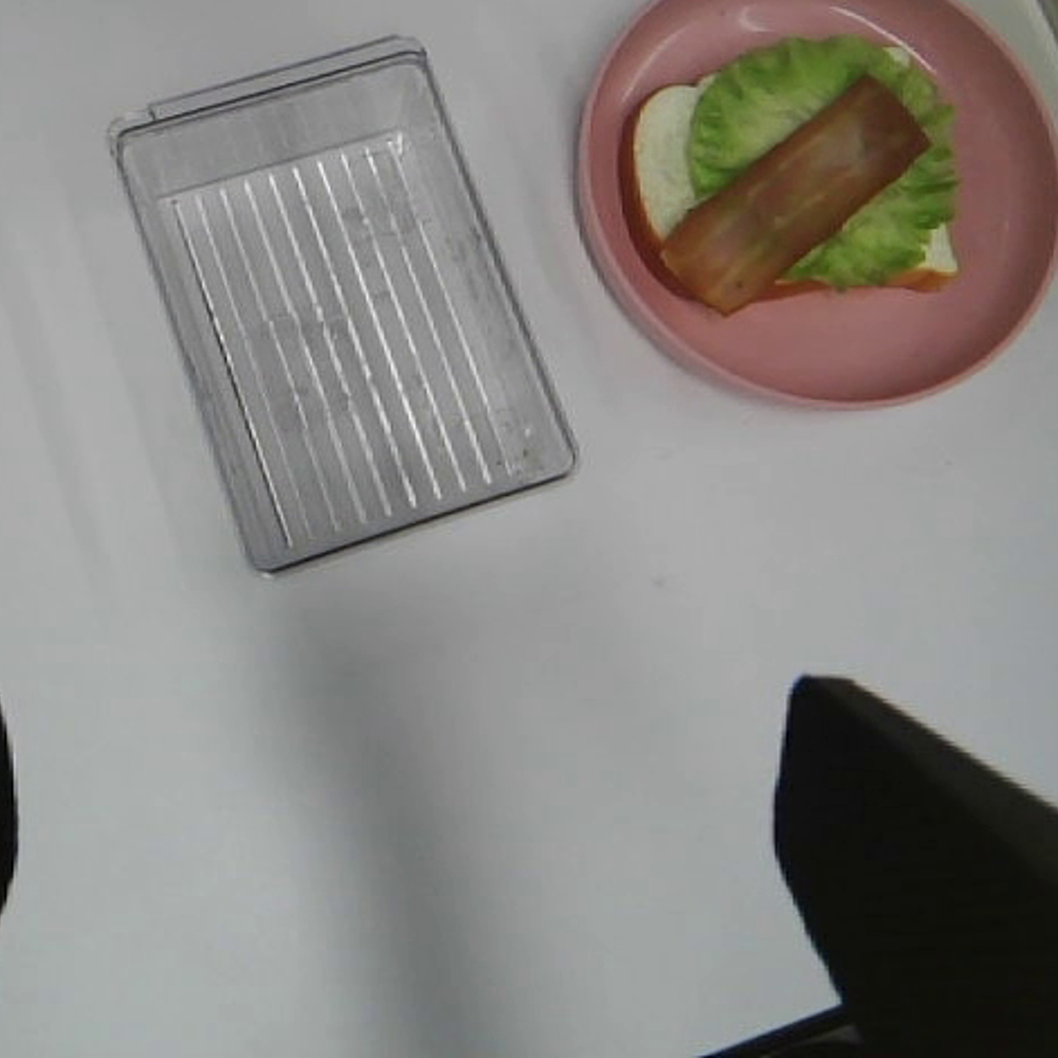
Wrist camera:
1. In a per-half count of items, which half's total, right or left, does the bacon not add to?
Left.
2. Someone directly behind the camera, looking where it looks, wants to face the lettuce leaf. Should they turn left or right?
Right.
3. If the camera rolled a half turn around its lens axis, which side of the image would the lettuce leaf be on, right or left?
Left.
